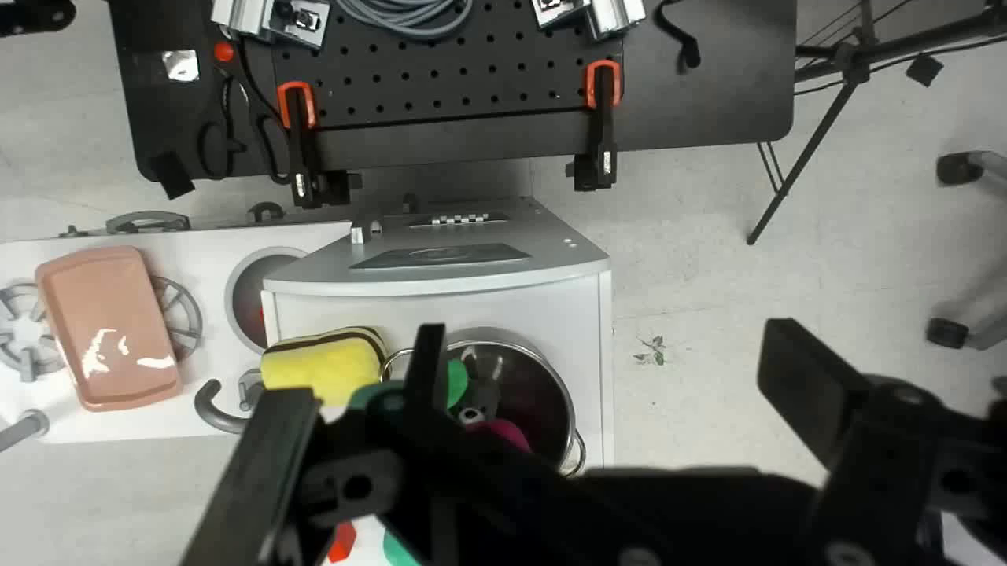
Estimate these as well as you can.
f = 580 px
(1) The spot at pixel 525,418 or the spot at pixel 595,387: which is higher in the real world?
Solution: spot at pixel 525,418
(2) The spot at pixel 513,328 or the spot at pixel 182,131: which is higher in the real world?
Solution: spot at pixel 513,328
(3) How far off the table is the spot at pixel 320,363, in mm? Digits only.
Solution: 178
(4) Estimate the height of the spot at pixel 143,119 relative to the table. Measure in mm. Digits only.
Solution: 0
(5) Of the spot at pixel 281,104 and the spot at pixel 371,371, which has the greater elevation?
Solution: spot at pixel 371,371
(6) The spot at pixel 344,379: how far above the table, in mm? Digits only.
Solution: 179
